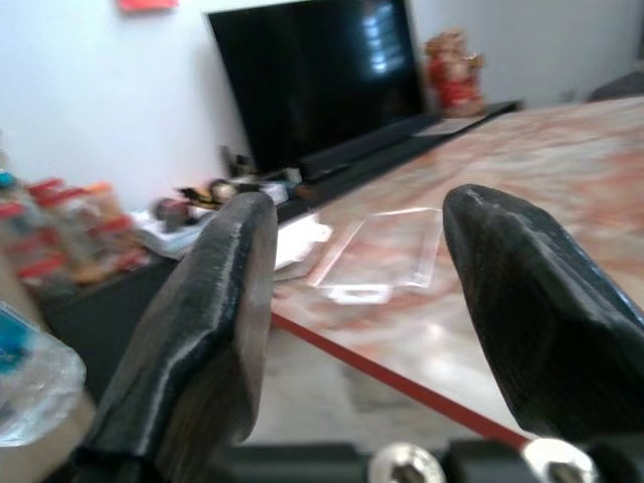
How far does the spot at (500, 248) lie from the point of view of this shot? -> 0.070 m.
Work out which of the spot at (344, 240) and the spot at (584, 114) is closer to the camera. -> The spot at (344, 240).
The spot at (271, 232) or the spot at (561, 192), farther from camera? -> The spot at (561, 192).
how far between the spot at (474, 177) and the spot at (584, 114) -> 0.391 m.
camera to the spot at (474, 177) distance pls -> 0.623 m.
The spot at (497, 175) is how far from the camera? -> 0.601 m.
